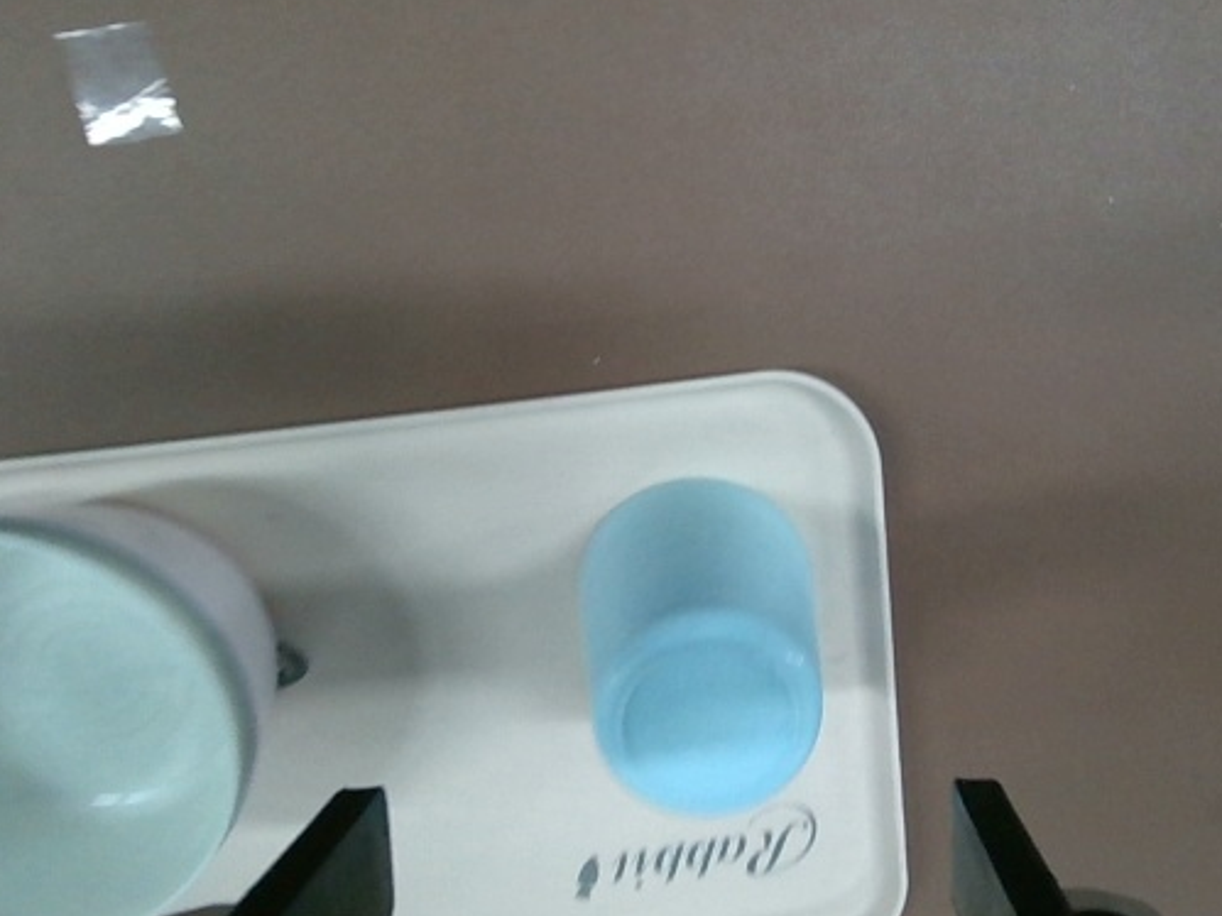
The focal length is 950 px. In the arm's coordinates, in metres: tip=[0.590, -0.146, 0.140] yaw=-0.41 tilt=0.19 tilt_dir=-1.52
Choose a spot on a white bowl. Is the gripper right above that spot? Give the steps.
White bowl: pixel (52, 745)
Where the gripper would land: (668, 638)
Error right in the image ≈ -0.187 m
Error up in the image ≈ -0.056 m
Image right, in the arm's axes = (cos(yaw), sin(yaw)) = (cos(-0.41), sin(-0.41)) = (0.917, -0.399)
Image up, in the arm's axes = (-sin(yaw), cos(yaw)) = (0.399, 0.917)
Move = error right · image right + error up · image up = -0.187 · (0.917, -0.399) + (-0.056) · (0.399, 0.917) = (-0.194, 0.023) m
New position = tip + move = (0.590, -0.146) + (-0.194, 0.023) = (0.396, -0.123) m
Distance to move = √((-0.194)² + 0.023²) = 0.195 m
Lined up (within 0.02 m)? 0.195 ≥ 0.02, so no
